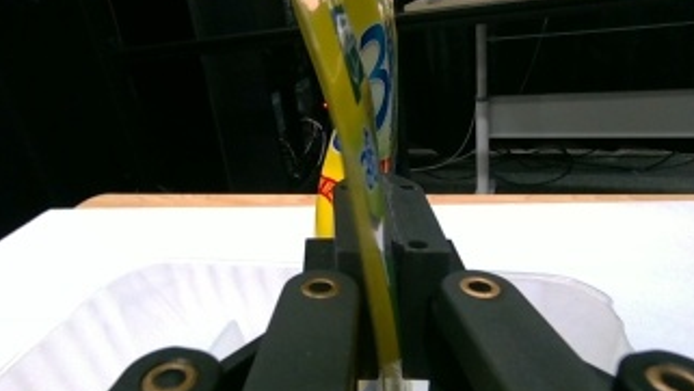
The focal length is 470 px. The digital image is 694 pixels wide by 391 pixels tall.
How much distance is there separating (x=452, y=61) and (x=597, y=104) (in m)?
0.565

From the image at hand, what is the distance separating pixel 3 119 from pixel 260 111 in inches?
28.47

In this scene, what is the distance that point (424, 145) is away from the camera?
2.051m

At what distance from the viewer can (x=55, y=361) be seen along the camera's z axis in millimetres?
207

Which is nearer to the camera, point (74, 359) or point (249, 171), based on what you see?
point (74, 359)

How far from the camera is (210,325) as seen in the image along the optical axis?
25.3cm

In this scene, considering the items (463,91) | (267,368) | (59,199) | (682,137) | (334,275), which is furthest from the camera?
(463,91)

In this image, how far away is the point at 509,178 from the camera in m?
1.869

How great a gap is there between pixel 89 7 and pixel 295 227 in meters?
1.143

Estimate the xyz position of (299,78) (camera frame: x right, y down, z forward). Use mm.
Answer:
(-201, -491, 1969)

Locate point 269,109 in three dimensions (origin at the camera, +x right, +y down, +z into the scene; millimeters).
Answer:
(-265, -294, 1591)

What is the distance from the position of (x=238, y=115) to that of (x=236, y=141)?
0.086 meters

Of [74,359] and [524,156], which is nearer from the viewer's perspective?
[74,359]

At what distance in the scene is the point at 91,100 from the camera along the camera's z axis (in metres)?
1.322

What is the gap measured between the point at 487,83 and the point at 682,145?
789 millimetres

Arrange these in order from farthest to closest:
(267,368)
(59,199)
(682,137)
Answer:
(682,137) → (59,199) → (267,368)

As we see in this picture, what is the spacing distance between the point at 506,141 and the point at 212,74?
40.35 inches

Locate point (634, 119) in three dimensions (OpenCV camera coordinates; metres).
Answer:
(0.893, -0.236, 1.482)

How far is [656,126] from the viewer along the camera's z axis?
1.470 m

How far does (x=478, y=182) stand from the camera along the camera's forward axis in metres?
1.683

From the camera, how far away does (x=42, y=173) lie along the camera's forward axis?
119.0cm

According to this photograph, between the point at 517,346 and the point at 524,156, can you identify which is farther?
the point at 524,156

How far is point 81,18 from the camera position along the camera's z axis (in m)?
1.245
